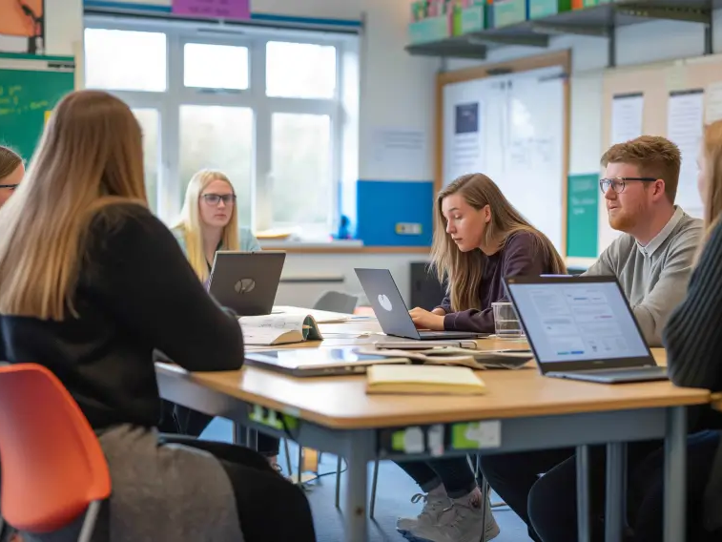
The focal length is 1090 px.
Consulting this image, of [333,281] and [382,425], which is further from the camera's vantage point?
[333,281]

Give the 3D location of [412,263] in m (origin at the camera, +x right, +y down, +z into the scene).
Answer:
(0.31, -0.04, 6.46)

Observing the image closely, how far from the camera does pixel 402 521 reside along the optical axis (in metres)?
3.51

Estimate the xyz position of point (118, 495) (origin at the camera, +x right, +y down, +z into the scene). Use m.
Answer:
(-0.42, 0.39, 1.88)

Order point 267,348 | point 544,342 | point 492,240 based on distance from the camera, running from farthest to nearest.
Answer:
1. point 492,240
2. point 267,348
3. point 544,342

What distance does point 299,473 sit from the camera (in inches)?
156

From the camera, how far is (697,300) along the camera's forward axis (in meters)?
2.00

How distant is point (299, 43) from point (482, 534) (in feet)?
13.2

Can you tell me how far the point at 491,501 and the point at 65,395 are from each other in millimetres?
2325

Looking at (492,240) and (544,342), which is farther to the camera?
(492,240)

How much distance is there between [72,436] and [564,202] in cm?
428

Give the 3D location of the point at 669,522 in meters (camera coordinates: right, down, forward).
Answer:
(0.57, 0.46, 2.01)

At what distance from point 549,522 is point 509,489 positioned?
13.4 inches

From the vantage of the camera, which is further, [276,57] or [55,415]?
[276,57]

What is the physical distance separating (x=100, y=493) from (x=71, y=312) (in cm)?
32

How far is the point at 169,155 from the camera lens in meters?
6.28

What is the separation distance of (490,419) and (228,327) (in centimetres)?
58

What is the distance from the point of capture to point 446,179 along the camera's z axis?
21.5ft

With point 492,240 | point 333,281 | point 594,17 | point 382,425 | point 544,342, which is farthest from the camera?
point 333,281

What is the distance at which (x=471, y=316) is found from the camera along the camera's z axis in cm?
308

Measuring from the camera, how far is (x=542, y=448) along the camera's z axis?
1842mm

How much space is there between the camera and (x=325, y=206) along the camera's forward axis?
6732mm

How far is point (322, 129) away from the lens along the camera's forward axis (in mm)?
6661
